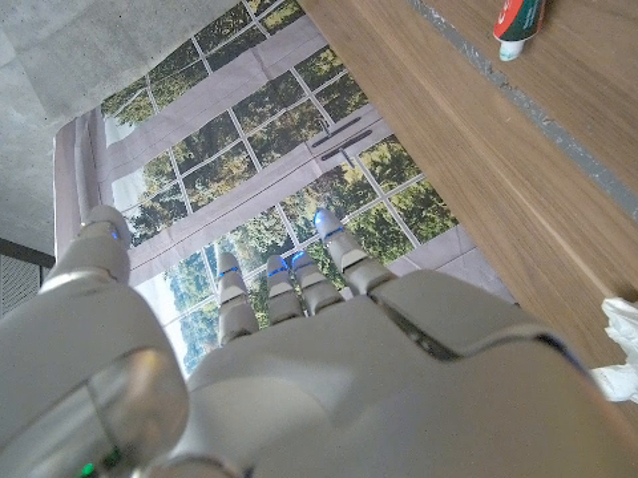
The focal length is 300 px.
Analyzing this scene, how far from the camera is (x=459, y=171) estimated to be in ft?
1.730

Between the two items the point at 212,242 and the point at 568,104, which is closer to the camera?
the point at 568,104

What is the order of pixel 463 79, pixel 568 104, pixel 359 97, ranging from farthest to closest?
pixel 359 97, pixel 463 79, pixel 568 104

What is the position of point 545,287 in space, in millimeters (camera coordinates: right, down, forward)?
(307, 62, 463)

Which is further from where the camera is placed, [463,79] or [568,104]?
[463,79]

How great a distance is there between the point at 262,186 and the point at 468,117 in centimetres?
41.4

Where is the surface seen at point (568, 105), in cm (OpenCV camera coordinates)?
(22.8, -11.4, 32.1)

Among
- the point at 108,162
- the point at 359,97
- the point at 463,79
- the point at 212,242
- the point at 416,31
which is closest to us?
the point at 463,79

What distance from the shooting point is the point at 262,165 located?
28.00 inches

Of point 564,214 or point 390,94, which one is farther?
point 390,94

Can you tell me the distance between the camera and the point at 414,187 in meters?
0.637

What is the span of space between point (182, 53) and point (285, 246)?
0.756 meters

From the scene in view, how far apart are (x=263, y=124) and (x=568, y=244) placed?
62.8 cm

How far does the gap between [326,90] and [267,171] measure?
247 millimetres

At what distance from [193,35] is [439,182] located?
0.912 m

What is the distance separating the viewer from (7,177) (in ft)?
3.249

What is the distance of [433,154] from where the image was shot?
0.573 meters

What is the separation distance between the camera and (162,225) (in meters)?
0.692

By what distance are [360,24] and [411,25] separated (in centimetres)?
17.5

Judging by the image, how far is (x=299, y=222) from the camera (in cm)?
64.0

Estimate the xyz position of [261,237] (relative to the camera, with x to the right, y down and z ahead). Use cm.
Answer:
(-13.0, -0.4, 63.9)

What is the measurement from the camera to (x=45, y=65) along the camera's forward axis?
0.821m

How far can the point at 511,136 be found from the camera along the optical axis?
398mm
